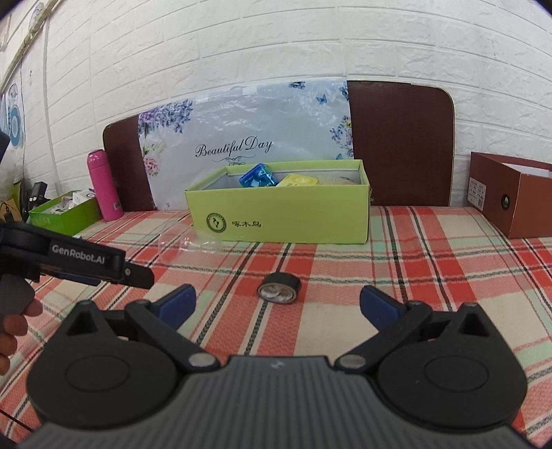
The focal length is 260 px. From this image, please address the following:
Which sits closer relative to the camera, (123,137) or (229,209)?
(229,209)

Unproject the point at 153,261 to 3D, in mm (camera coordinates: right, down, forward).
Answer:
(-196, 58, 369)

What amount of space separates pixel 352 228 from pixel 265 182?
18.0cm

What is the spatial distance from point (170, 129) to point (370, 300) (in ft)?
1.800

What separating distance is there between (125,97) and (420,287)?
74.2cm

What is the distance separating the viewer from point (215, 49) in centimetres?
44.1

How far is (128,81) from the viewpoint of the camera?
0.504 meters

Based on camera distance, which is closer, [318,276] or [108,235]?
[318,276]

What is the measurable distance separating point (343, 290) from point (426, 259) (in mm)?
128

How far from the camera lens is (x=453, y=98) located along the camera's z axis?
375mm

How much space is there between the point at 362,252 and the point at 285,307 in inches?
5.58

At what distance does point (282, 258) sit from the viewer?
348 mm

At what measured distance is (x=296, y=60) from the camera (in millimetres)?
423

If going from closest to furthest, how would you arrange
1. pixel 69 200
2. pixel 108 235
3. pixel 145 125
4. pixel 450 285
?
pixel 450 285 < pixel 108 235 < pixel 145 125 < pixel 69 200

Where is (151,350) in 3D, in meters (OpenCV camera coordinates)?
(-0.033, 0.033, 0.055)

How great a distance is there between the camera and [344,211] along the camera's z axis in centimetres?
33.6

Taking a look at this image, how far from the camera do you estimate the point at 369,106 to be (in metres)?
0.411

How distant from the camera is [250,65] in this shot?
44.4 cm

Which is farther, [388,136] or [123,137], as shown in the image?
[123,137]

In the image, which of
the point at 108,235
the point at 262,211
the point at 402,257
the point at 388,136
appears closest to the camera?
the point at 402,257

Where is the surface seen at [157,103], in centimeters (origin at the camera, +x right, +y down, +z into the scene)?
(-28.8, -29.0, 51.7)

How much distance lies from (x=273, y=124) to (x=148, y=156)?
314 millimetres

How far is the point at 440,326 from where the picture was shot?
0.237 feet
